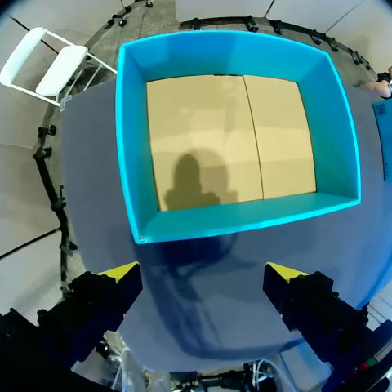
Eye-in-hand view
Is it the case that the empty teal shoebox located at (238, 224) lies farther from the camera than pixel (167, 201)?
nope
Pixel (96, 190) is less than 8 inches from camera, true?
nope
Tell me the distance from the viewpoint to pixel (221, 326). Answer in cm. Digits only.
38.2
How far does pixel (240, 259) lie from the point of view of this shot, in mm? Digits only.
357
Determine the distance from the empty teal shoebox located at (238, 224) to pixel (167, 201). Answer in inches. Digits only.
6.6
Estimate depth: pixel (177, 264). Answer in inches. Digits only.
14.1
